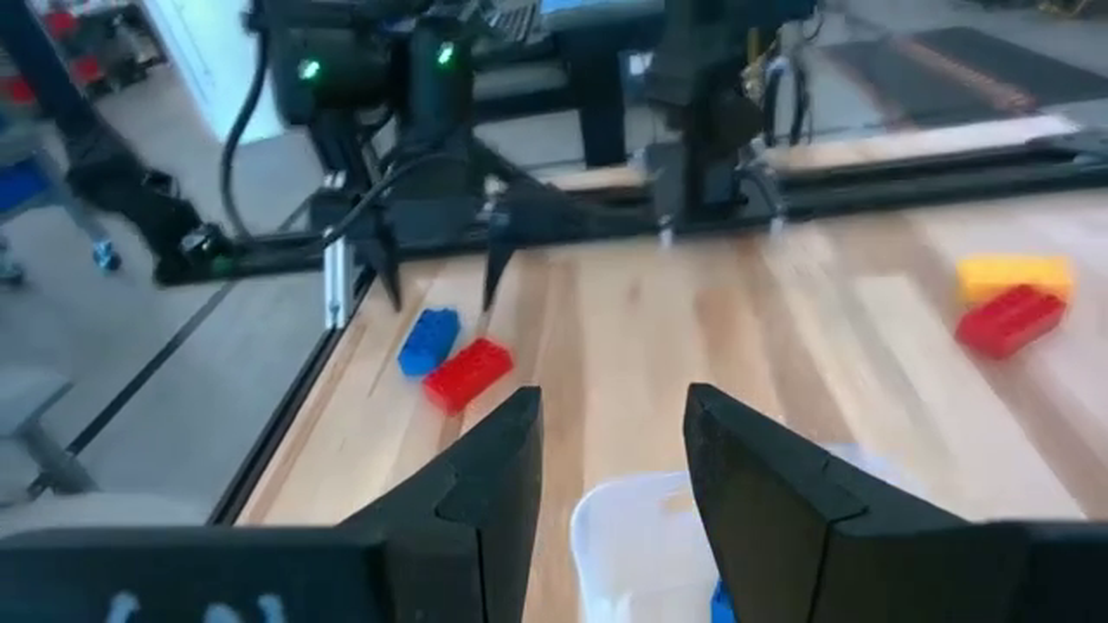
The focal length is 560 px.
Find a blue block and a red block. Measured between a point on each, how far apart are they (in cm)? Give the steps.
Blue block: pixel (425, 352), depth ≈ 44.7 cm
Red block: pixel (471, 371), depth ≈ 42.2 cm
Difference across the image ≈ 4.3 cm
Depth difference = 44.7 - 42.2 = 2.5 cm
Straight-line distance = √(difference across the image² + depth difference²) = √(4.3² + 2.5²) = 5.0 cm
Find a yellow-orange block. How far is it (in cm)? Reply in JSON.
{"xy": [991, 274], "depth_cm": 41.4}
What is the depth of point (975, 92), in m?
2.80
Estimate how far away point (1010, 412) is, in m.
0.34
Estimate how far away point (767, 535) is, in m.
0.07
